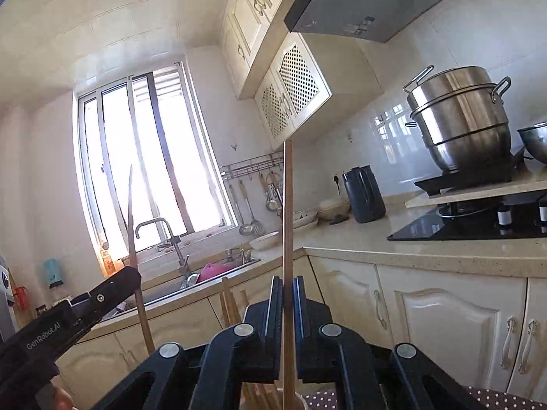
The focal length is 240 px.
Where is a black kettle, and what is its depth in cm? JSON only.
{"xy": [367, 206], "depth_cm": 95.0}
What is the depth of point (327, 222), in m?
1.425
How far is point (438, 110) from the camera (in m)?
0.453
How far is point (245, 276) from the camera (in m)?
0.884
